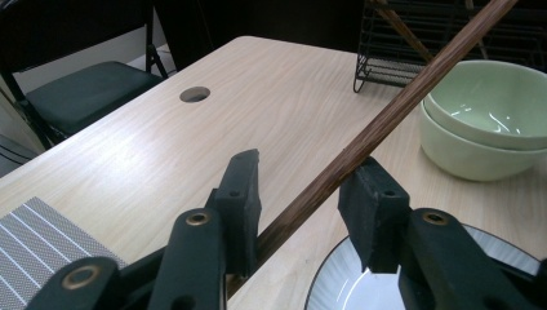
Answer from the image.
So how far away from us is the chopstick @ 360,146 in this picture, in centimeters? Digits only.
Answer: 8.9
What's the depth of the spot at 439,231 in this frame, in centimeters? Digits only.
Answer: 6.3
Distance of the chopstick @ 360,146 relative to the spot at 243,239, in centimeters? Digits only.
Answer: 4.6
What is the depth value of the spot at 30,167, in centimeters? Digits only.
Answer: 34.7
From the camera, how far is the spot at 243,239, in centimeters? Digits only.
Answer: 7.4
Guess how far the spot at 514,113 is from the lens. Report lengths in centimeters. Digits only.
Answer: 29.2
